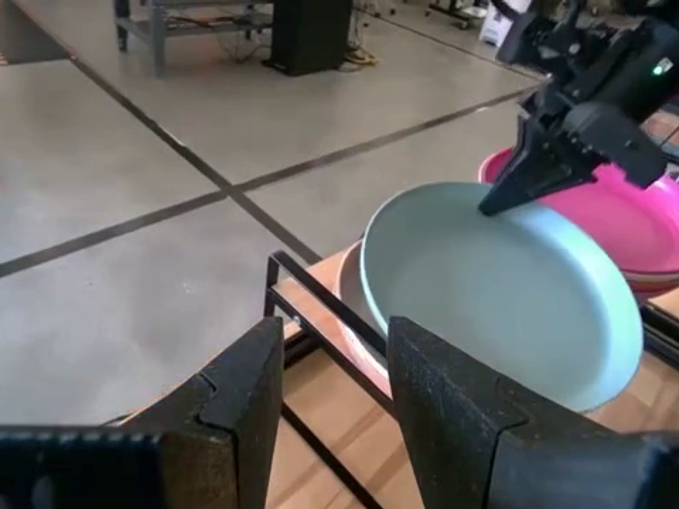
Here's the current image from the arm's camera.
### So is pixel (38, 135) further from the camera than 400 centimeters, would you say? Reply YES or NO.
NO

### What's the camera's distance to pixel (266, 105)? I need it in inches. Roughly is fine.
124 inches

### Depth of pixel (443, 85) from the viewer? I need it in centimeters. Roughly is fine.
413 centimeters

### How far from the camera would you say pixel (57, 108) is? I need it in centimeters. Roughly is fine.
258 centimeters

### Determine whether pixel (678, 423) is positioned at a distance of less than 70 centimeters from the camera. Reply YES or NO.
YES

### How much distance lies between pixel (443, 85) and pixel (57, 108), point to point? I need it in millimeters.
3077 millimeters

